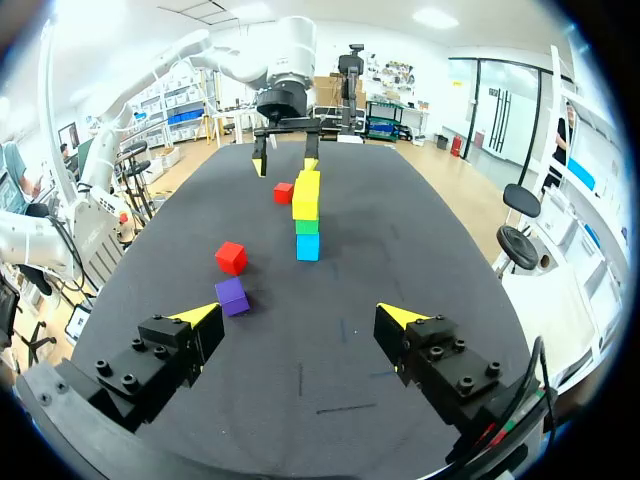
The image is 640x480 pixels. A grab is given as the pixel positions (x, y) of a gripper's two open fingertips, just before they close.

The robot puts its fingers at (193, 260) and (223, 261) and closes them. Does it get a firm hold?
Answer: No

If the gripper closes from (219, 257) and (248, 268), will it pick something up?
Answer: Yes

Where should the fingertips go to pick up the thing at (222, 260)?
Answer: [[221, 277], [246, 251]]

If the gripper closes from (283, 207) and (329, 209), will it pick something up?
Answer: Yes

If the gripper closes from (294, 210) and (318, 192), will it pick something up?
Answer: No

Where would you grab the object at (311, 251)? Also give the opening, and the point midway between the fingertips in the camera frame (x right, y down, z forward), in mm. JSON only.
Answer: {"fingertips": [[287, 205], [325, 205]], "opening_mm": 53, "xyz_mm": [0, -38, 294]}

